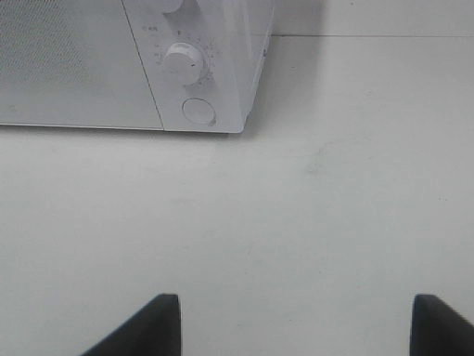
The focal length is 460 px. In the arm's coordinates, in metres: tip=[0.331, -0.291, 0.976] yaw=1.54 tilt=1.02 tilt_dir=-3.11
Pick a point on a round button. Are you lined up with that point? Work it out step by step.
Round button: at (198, 112)
Spot straight below the gripper: below the picture
Offset right in the picture ≈ -0.122 m
Offset up in the picture ≈ 0.341 m
Picture right, in the arm's axes = (cos(yaw), sin(yaw)) = (cos(1.54), sin(1.54)) = (0.031, 1.000)
Picture up, in the arm's axes = (-sin(yaw), cos(yaw)) = (-1.000, 0.031)
Move = offset right * picture right + offset up * picture up = -0.122 * (0.031, 1.000) + 0.341 * (-1.000, 0.031) = (-0.345, -0.111) m
Goal = tip + move = (0.331, -0.291) + (-0.345, -0.111) = (-0.014, -0.402) m
Distance to move = sqrt((-0.345)^2 + (-0.111)^2) = 0.362 m
Lined up (within 0.02 m)? 0.362 >= 0.02, so no
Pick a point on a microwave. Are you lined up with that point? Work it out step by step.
Microwave: at (173, 65)
Spot straight below the gripper: below the picture
Offset right in the picture ≈ -0.128 m
Offset up in the picture ≈ 0.332 m
Picture right, in the arm's axes = (cos(yaw), sin(yaw)) = (cos(1.54), sin(1.54)) = (0.031, 1.000)
Picture up, in the arm's axes = (-sin(yaw), cos(yaw)) = (-1.000, 0.031)
Move = offset right * picture right + offset up * picture up = -0.128 * (0.031, 1.000) + 0.332 * (-1.000, 0.031) = (-0.336, -0.118) m
Goal = tip + move = (0.331, -0.291) + (-0.336, -0.118) = (-0.005, -0.409) m
Distance to move = sqrt((-0.336)^2 + (-0.118)^2) = 0.356 m
Lined up (within 0.02 m)? 0.356 >= 0.02, so no
